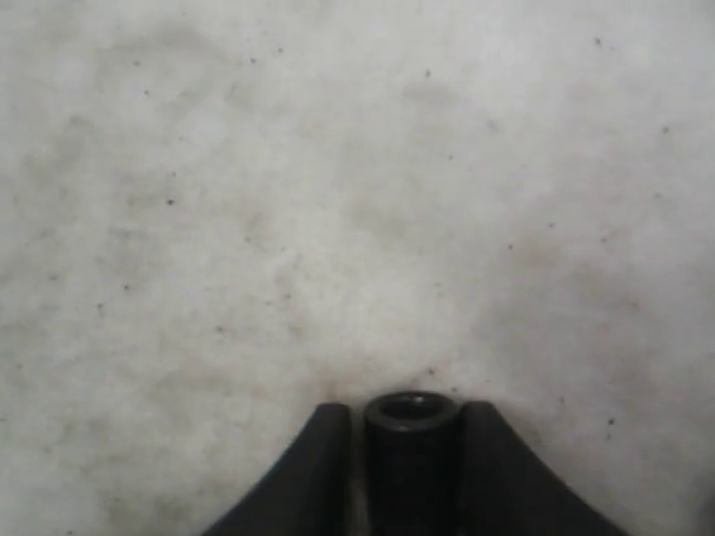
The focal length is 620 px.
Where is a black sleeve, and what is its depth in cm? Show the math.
Position in the image: (411, 507)
Opposite edges: (366, 496), (458, 498)
Size in the image = √((458 - 366)² + (498 - 496)²) = 92 px
True size ≈ 1.7 cm
Distance from the camera = focal length · true size / size in the image = 620 · 1.7 / 92 = 11.5 cm
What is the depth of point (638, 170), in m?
0.117
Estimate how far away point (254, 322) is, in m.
0.123
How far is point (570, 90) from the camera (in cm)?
11.6
